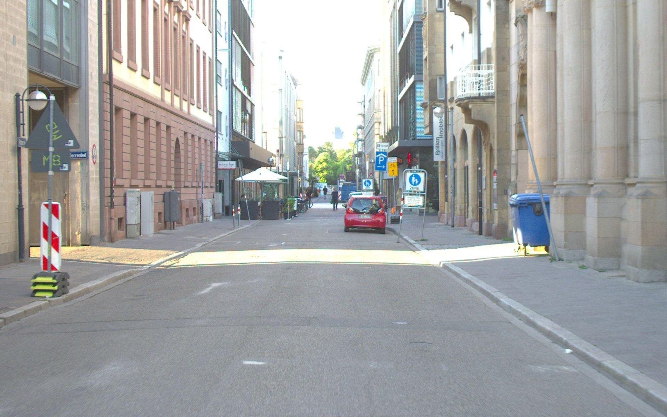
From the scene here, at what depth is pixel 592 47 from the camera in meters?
23.8

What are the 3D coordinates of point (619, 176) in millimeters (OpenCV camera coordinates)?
(5055, -486, 20845)

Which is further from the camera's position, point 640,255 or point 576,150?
point 576,150

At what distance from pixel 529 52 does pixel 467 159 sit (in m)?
17.7

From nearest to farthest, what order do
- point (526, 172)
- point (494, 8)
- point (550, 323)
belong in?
point (550, 323) < point (526, 172) < point (494, 8)

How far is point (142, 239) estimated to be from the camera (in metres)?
36.6

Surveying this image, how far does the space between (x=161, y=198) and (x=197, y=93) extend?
14.0m

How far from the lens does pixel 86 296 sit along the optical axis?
1852cm

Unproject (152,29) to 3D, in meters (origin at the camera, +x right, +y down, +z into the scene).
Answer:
(-6.09, -5.91, 40.51)

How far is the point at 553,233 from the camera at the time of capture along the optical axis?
25.8 meters

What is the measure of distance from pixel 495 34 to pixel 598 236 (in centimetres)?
1726

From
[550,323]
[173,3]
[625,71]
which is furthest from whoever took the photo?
[173,3]

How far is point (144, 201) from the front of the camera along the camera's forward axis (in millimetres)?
37011

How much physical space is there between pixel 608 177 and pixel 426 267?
437 centimetres

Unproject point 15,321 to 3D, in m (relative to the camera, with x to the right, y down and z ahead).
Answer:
(-3.88, 1.43, 14.63)

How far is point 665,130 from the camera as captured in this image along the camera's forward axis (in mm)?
17853

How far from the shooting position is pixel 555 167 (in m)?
27.5

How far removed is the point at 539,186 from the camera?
1118 inches

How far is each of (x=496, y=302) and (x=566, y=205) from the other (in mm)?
7689

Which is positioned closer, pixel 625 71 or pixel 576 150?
pixel 625 71

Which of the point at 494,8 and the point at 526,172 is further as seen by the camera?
the point at 494,8

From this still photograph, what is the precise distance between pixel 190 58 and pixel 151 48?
33.3 ft

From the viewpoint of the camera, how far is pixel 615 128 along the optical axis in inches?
823
